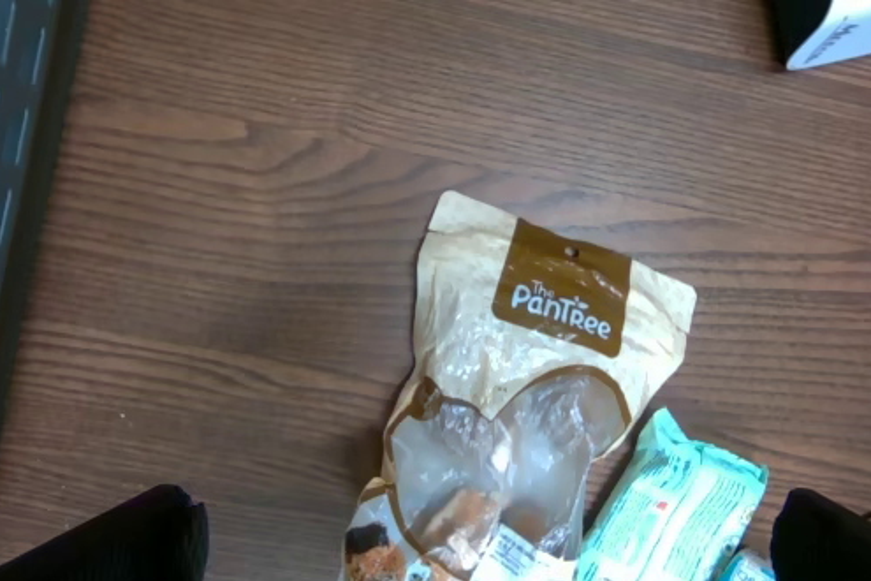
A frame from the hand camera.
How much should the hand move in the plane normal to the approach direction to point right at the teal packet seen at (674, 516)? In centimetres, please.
right: 10.8, down: 15.5
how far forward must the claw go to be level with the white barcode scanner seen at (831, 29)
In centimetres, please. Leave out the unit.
25.2
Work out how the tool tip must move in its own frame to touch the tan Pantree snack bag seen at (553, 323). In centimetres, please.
right: 4.1, down: 5.5, forward: 18.5
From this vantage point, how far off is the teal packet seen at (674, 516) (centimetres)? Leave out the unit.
30.2
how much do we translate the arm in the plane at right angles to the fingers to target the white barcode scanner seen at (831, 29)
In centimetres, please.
right: 18.2, up: 7.8
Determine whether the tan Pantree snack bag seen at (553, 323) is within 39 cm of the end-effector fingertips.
yes
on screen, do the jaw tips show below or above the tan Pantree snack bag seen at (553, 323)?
below
